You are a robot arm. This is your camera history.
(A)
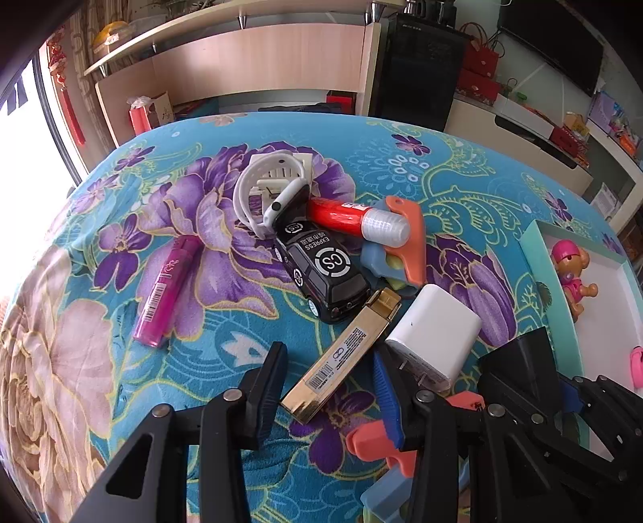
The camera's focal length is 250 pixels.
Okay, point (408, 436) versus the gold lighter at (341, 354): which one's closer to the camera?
Point (408, 436).
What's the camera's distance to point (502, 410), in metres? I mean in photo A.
About 0.061 meters.
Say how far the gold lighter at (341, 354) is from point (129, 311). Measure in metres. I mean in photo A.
About 0.140 meters.
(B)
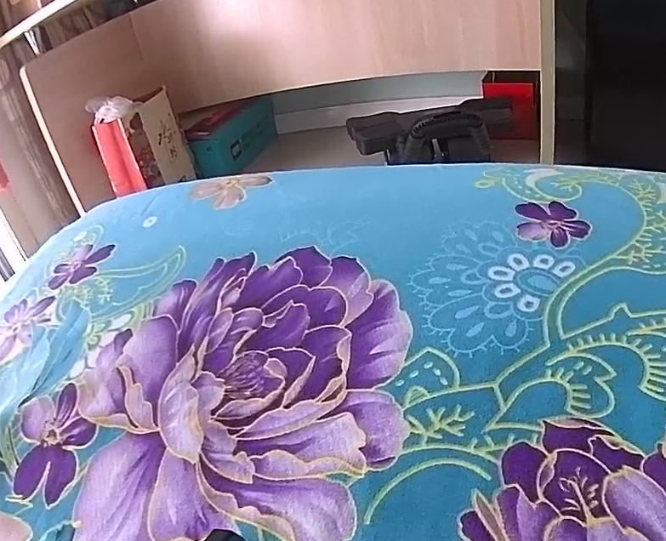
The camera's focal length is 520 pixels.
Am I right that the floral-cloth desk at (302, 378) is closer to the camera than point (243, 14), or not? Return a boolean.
True
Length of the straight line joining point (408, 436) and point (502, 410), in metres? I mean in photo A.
About 0.036 meters.
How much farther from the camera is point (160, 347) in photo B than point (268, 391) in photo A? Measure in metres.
0.206 meters.
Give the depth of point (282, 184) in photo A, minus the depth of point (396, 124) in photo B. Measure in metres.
-1.058 meters.
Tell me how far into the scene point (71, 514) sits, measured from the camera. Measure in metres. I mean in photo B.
About 0.214 meters.
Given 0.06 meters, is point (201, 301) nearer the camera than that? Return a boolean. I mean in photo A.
False
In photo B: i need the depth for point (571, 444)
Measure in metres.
About 0.178 meters.
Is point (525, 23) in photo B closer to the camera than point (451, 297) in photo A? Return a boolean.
False
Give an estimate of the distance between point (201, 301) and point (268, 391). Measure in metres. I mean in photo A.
About 0.080 meters.
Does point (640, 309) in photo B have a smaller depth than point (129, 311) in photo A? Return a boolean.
False
